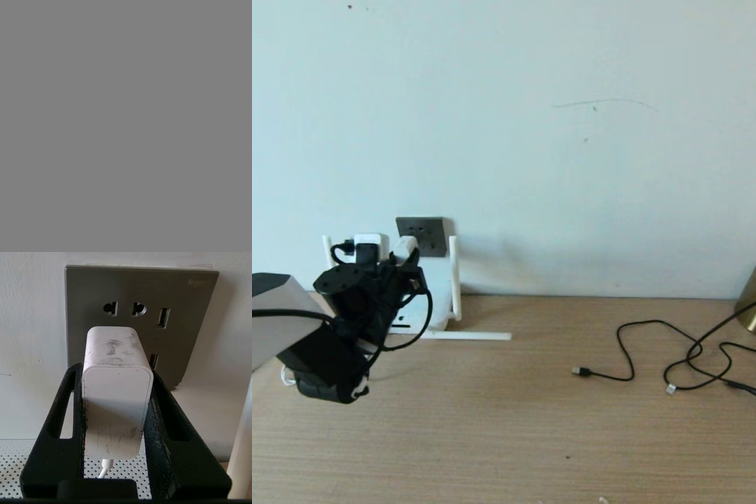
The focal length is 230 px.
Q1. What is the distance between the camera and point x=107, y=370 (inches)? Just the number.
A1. 3.7

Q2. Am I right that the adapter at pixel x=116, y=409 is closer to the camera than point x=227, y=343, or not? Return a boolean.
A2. true

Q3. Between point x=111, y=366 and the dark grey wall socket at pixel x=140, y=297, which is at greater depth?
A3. dark grey wall socket at pixel x=140, y=297

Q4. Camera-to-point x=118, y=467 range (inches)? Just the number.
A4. 8.2

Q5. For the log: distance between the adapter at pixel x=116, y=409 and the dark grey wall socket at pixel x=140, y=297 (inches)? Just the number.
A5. 3.0

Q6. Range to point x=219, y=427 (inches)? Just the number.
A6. 9.7

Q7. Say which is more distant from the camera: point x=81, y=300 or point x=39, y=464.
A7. point x=81, y=300

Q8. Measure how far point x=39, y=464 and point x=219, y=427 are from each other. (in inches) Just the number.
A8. 8.6

